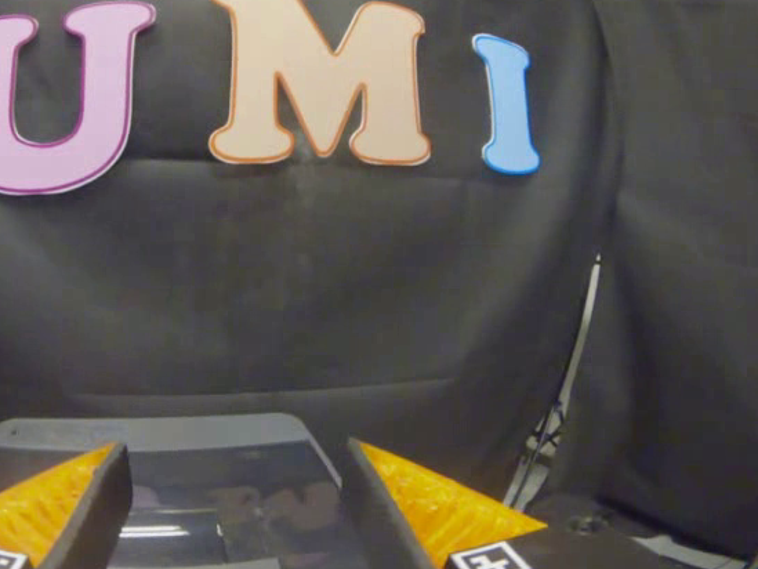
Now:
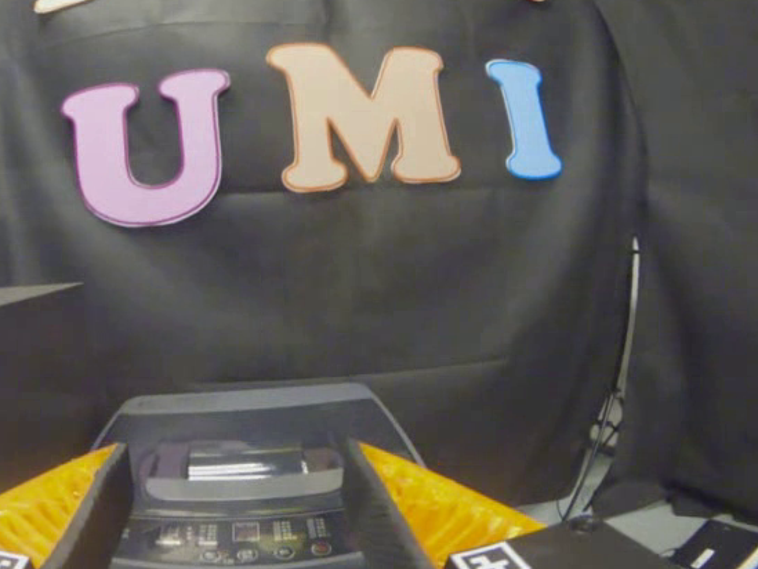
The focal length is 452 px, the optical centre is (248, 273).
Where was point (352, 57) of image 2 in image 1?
[317, 5]
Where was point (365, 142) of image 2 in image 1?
[320, 107]
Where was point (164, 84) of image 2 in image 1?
[73, 17]
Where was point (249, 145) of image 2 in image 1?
[171, 98]
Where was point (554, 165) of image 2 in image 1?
[532, 160]
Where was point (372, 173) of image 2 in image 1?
[324, 146]
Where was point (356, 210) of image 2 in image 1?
[299, 191]
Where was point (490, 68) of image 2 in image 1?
[477, 42]
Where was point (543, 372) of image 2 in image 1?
[492, 390]
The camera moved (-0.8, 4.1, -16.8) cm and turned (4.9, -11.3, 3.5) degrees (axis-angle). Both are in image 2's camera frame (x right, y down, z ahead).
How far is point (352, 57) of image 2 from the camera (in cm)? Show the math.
Same point in image 1: (317, 5)
Lens distortion: too large to triangulate
Estimated depth ≈ 73.0 cm
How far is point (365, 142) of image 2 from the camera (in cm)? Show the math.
Same point in image 1: (320, 107)
Lens distortion: too large to triangulate
Estimated depth ≈ 73.7 cm
